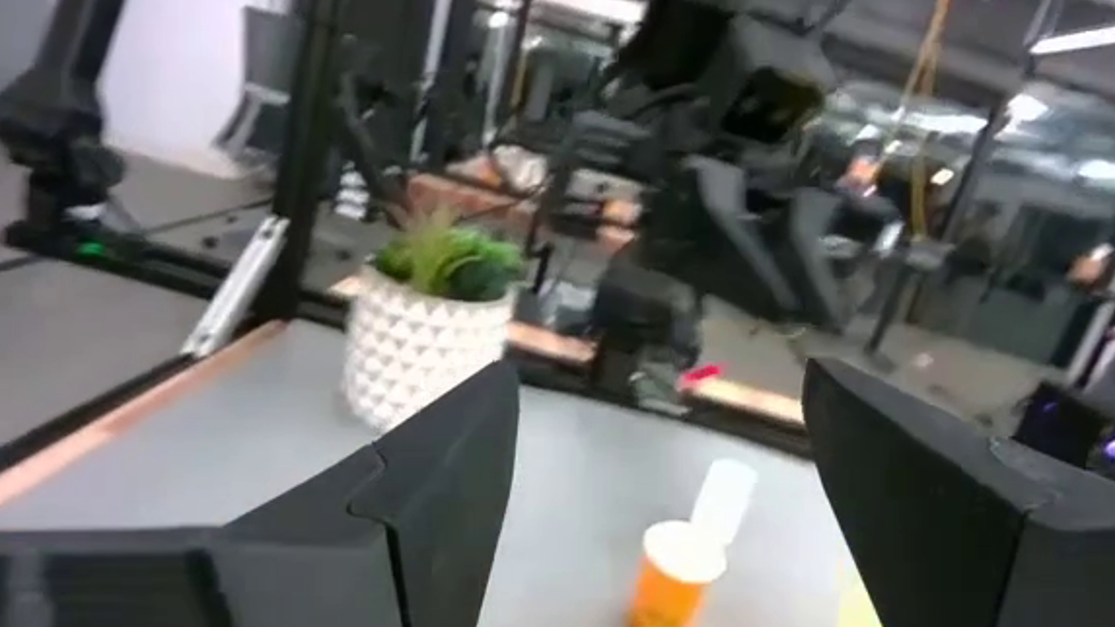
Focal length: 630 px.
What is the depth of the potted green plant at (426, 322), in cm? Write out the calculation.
True size ≈ 12.2 cm
Edge pixels: (354, 303), (503, 343)
Apparent size = sqrt((503 - 354)^2 + (343 - 303)^2) = 154 px
Distance from the camera = focal length * true size / apparent size = 630 * 12.2 / 154 = 49.9 cm
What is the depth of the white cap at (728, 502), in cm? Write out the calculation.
True size ≈ 3.7 cm
Edge pixels: (702, 491), (747, 510)
Apparent size = sqrt((747 - 702)^2 + (510 - 491)^2) = 49 px
Distance from the camera = focal length * true size / apparent size = 630 * 3.7 / 49 = 47.6 cm
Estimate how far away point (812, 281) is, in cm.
23.0
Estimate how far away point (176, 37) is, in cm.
361.9
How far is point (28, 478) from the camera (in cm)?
35.9
